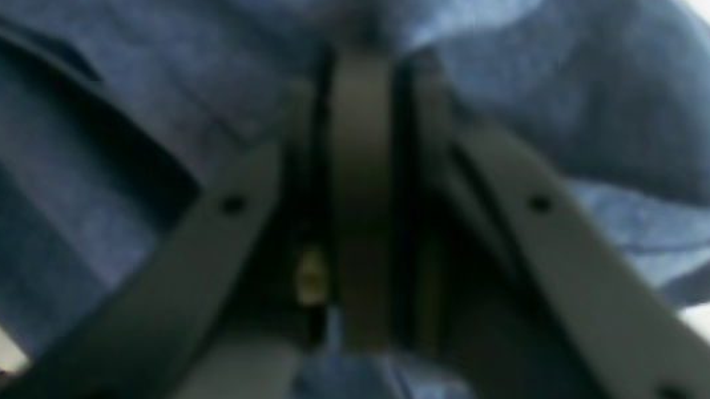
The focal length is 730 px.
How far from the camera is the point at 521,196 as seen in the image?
0.278 ft

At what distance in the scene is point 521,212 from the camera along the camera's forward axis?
0.08 m

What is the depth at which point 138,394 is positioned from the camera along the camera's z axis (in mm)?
60

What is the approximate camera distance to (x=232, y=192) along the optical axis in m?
0.09

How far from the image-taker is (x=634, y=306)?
0.222 ft
